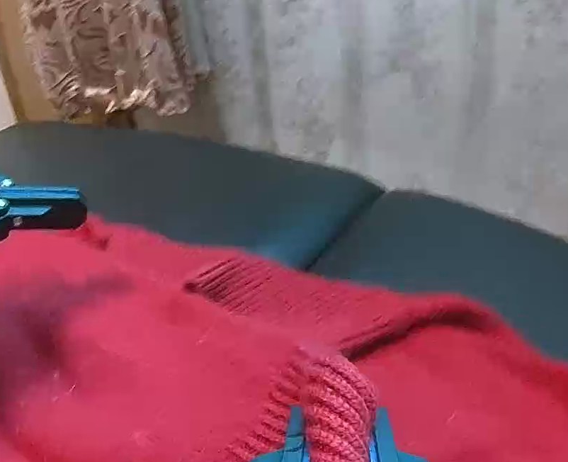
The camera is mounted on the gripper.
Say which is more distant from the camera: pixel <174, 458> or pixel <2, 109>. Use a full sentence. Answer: Comparing pixel <2, 109> and pixel <174, 458>, the more distant object is pixel <2, 109>.
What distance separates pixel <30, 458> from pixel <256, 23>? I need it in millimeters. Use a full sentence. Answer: In the real scene, pixel <30, 458> and pixel <256, 23> are separated by 626 mm, point to point.
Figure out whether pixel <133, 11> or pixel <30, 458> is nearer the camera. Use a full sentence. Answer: Comparing pixel <30, 458> with pixel <133, 11>, the nearer to the camera is pixel <30, 458>.
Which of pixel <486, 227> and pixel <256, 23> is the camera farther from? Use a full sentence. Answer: Given pixel <486, 227> and pixel <256, 23>, the farther one from the lens is pixel <256, 23>.
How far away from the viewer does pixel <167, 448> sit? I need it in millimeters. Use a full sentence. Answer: Seen from the camera, pixel <167, 448> lies at a depth of 148 mm.
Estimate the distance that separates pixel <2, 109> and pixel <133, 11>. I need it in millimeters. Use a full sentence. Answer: The Euclidean distance from pixel <2, 109> to pixel <133, 11> measures 908 mm.
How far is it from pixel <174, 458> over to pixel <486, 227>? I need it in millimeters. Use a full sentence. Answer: Taking depth into account, pixel <174, 458> and pixel <486, 227> are 286 mm apart.
